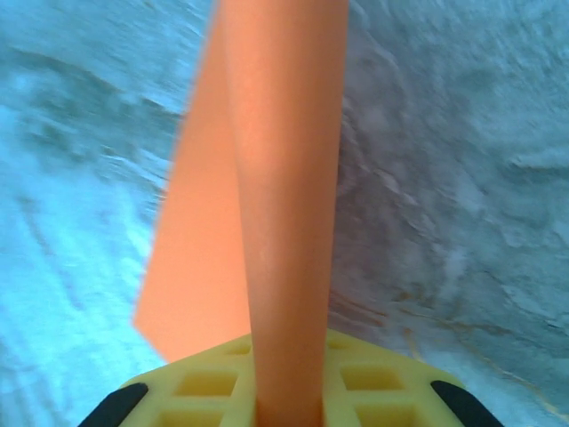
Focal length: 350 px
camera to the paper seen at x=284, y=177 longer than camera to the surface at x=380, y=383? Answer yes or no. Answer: No.
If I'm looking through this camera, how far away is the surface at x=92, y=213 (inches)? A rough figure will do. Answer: Approximately 9 inches.
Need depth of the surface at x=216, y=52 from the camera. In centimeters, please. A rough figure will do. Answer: Roughly 15 centimeters from the viewpoint.
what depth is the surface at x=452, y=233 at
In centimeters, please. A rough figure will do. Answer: 10 centimeters from the camera.
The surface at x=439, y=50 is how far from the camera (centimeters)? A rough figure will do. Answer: Roughly 10 centimeters from the viewpoint.
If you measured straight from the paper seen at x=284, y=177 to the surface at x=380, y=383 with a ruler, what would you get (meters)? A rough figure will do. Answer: They're about 0.05 meters apart.
